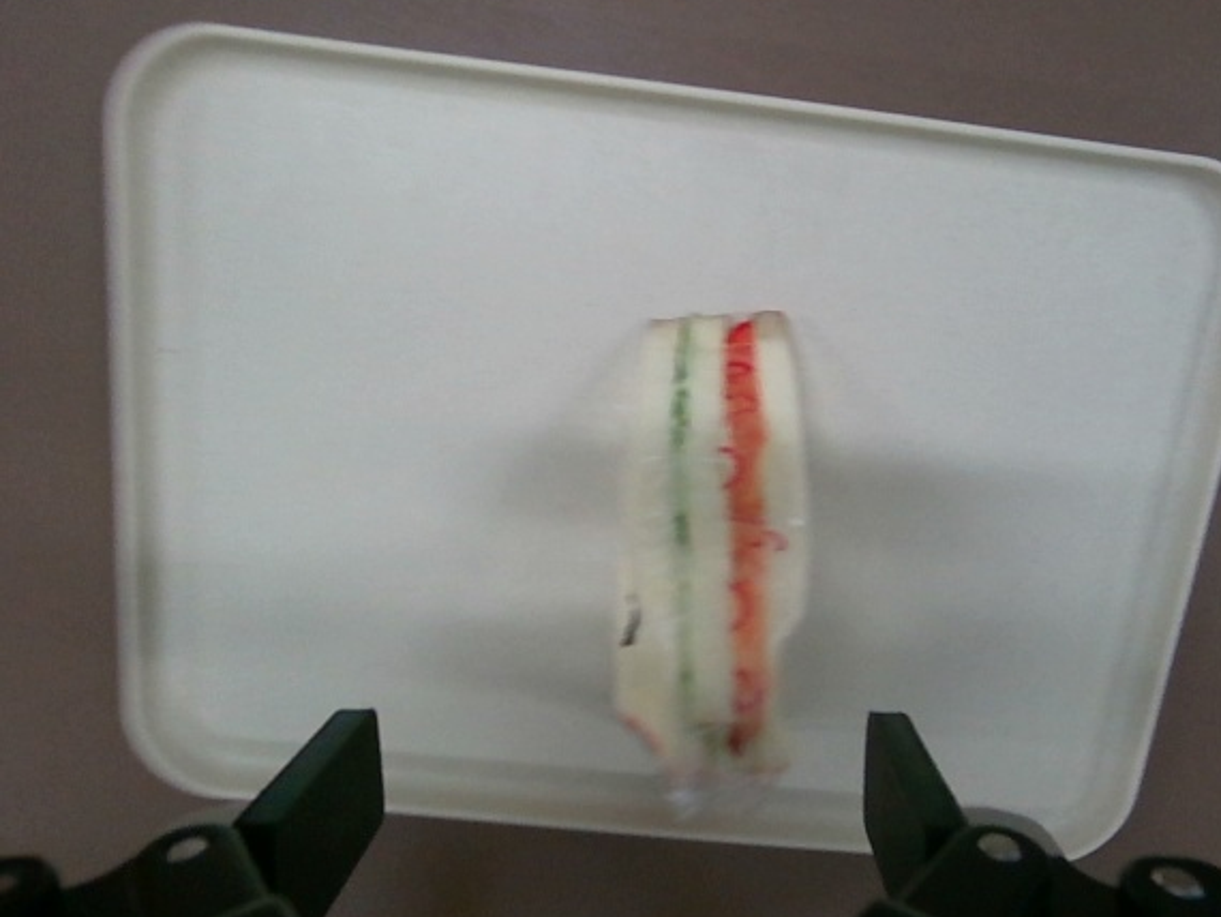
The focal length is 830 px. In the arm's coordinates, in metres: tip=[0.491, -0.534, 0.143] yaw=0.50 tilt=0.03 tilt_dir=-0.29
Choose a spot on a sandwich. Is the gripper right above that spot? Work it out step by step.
Sandwich: at (716, 543)
Where the gripper would land: (640, 607)
Offset right in the image ~ 0.021 m
Offset up in the image ~ 0.017 m
Image right, in the arm's axes = (cos(yaw), sin(yaw)) = (cos(0.50), sin(0.50)) = (0.878, 0.479)
Image up, in the arm's axes = (-sin(yaw), cos(yaw)) = (-0.479, 0.878)
Move = offset right * image right + offset up * image up = 0.021 * (0.878, 0.479) + 0.017 * (-0.479, 0.878) = (0.010, 0.025) m
New position = tip + move = (0.491, -0.534) + (0.010, 0.025) = (0.501, -0.509) m
Length of the move = sqrt(0.010**2 + 0.025**2) = 0.027 m
Lined up (within 0.02 m)? 0.027 >= 0.02, so no
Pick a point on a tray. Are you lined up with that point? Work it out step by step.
Tray: at (324, 363)
Where the gripper would land: (640, 607)
Offset right in the image ~ -0.109 m
Offset up in the image ~ 0.063 m
Image right, in the arm's axes = (cos(yaw), sin(yaw)) = (cos(0.50), sin(0.50)) = (0.878, 0.479)
Image up, in the arm's axes = (-sin(yaw), cos(yaw)) = (-0.479, 0.878)
Move = offset right * image right + offset up * image up = -0.109 * (0.878, 0.479) + 0.063 * (-0.479, 0.878) = (-0.126, 0.003) m
New position = tip + move = (0.491, -0.534) + (-0.126, 0.003) = (0.365, -0.531) m
Length of the move = sqrt((-0.126)**2 + 0.003**2) = 0.126 m
Lined up (within 0.02 m)? 0.126 >= 0.02, so no
